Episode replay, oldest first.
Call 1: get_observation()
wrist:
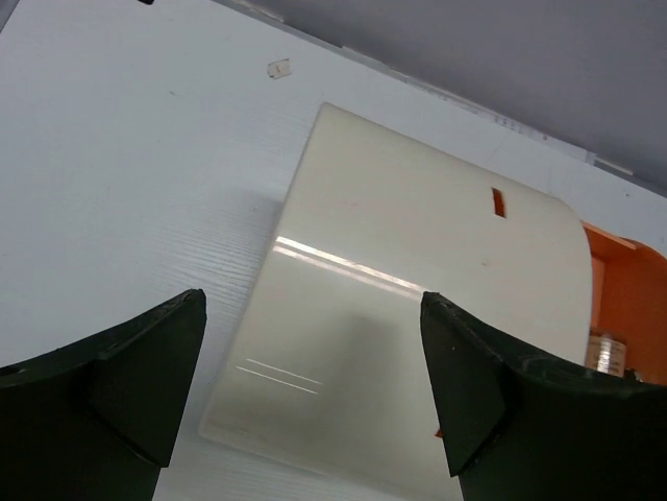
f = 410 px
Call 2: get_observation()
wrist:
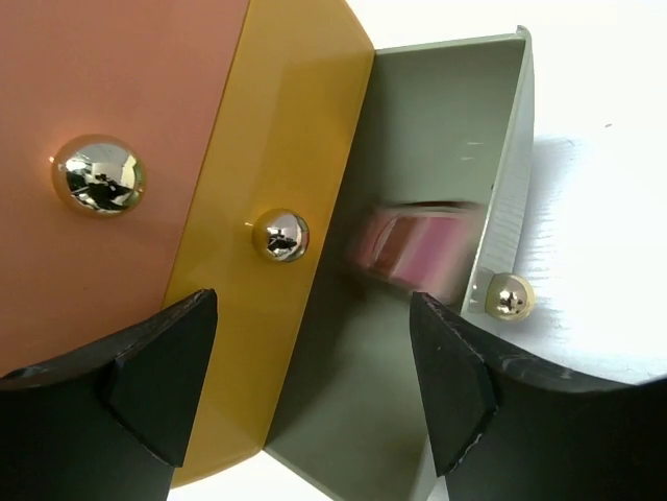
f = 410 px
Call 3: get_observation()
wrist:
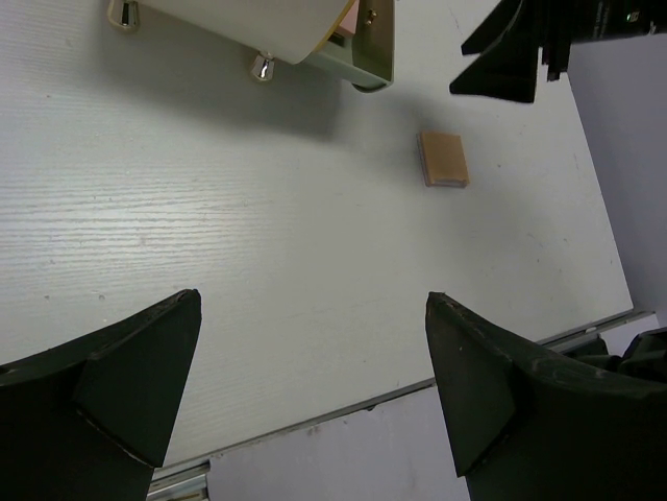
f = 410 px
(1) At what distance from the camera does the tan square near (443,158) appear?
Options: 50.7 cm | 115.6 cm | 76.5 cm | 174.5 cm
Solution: 50.7 cm
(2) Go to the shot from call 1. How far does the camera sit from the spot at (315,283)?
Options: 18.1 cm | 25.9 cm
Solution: 18.1 cm
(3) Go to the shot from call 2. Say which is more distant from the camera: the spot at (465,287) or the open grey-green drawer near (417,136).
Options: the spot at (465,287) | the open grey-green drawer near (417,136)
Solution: the open grey-green drawer near (417,136)
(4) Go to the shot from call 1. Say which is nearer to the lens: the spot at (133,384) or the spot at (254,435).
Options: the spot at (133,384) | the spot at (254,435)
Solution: the spot at (133,384)
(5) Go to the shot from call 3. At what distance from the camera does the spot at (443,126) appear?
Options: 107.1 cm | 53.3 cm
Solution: 53.3 cm
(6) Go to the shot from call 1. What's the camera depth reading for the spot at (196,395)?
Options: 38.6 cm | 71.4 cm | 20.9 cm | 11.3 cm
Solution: 38.6 cm
